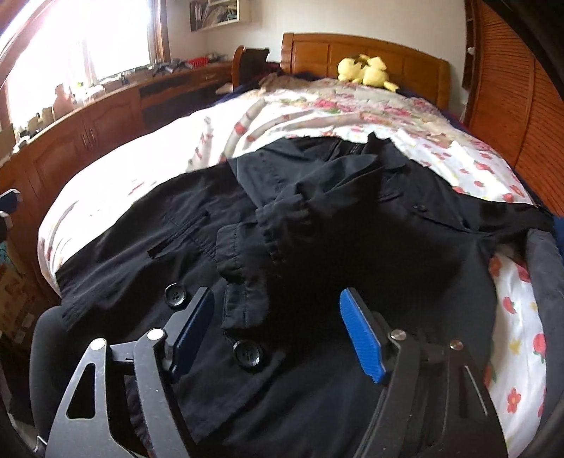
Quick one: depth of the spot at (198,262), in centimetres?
around 20 centimetres
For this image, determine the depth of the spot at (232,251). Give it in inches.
around 6 inches
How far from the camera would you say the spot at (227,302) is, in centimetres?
around 16 centimetres
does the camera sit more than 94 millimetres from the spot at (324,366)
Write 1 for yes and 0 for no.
1
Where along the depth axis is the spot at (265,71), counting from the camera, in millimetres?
around 1246 millimetres
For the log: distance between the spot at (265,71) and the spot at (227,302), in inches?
around 65 inches
